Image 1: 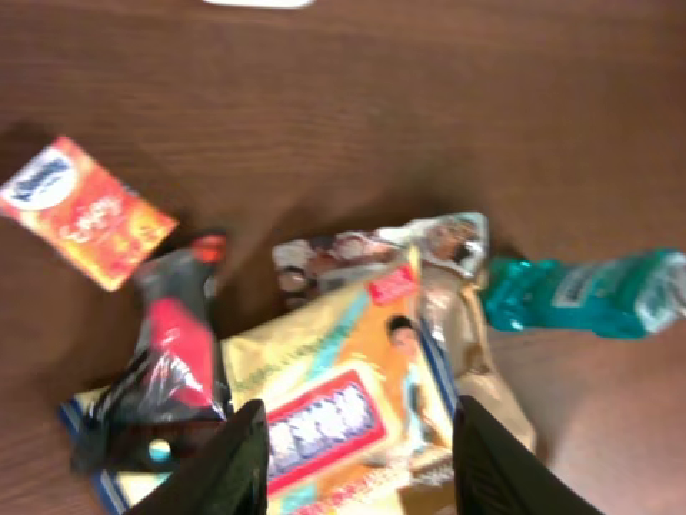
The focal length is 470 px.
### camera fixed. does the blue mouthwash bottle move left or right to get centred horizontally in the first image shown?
Left

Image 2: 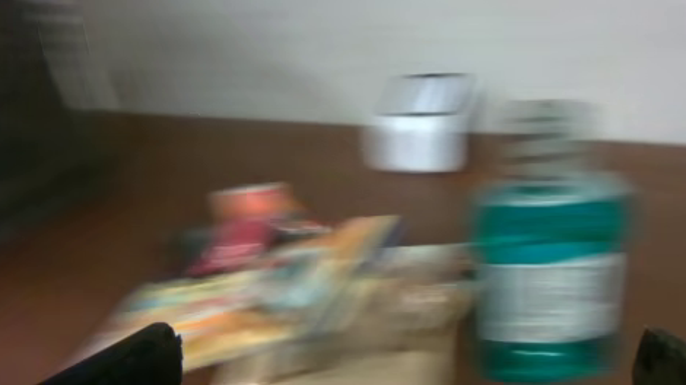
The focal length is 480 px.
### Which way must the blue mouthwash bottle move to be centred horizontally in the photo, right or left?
Left

